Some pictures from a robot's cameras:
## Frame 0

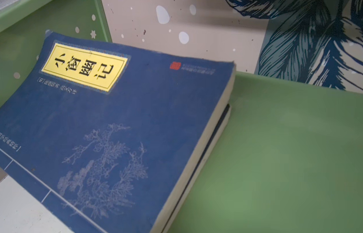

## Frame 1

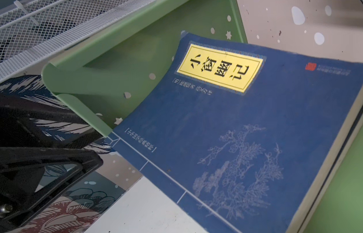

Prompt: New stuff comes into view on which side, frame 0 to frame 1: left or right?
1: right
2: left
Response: 2

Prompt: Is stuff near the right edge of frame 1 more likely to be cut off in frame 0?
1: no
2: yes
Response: 1

